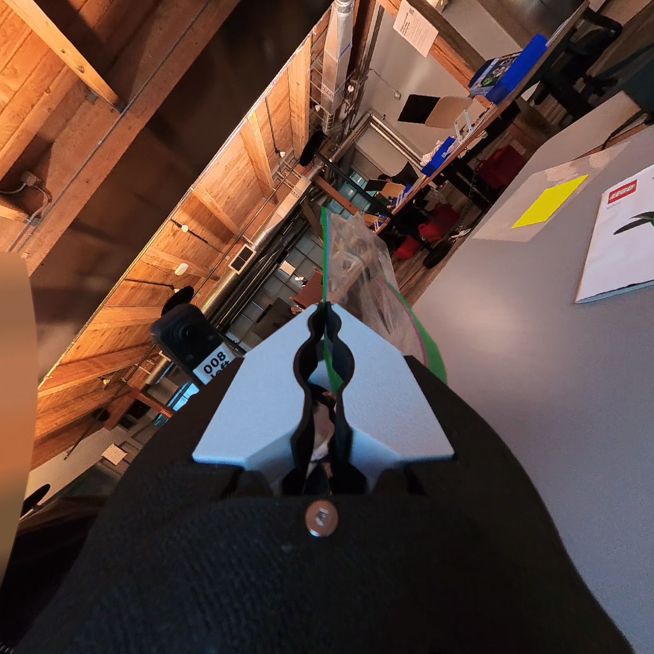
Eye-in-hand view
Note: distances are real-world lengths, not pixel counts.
what is distance between the point at (631,337) and the point at (6,154)
Answer in a sentence.
The point at (6,154) lies at a distance from the point at (631,337) of about 3.60 m.
the point at (625,11) or the point at (408,22) nearer to camera
Answer in a sentence.
Of the point at (625,11) and the point at (408,22), the shallower in depth is the point at (408,22).
Depth of the point at (72,129) minus depth of the point at (631,337)? Answer in a sentence.
The front-to-back separation from the point at (631,337) back to the point at (72,129) is 2.17 m.
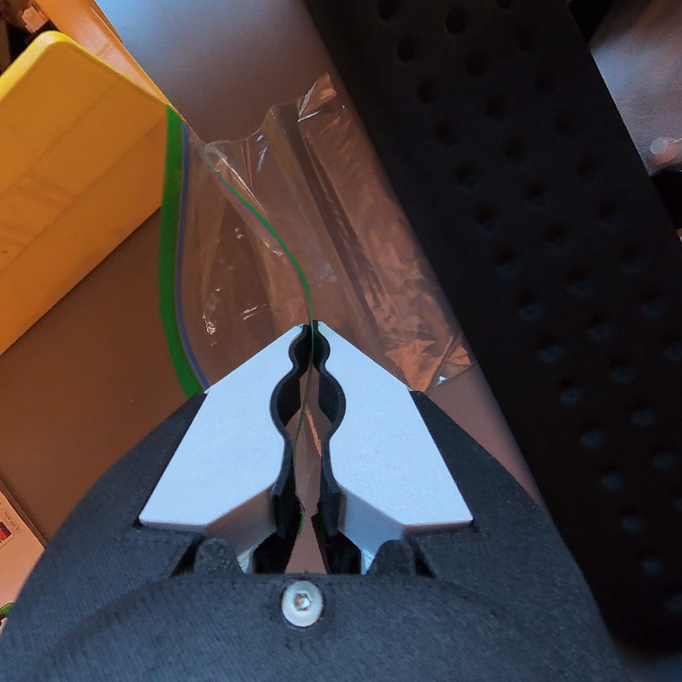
what is distance between the point at (242,308) and the point at (645,482)
Answer in a sentence.
The point at (645,482) lies at a distance from the point at (242,308) of about 0.21 m.
the point at (331,457) or the point at (242,308) nearer to camera
Answer in a sentence.
Of the point at (331,457) and the point at (242,308), the shallower in depth is the point at (331,457).
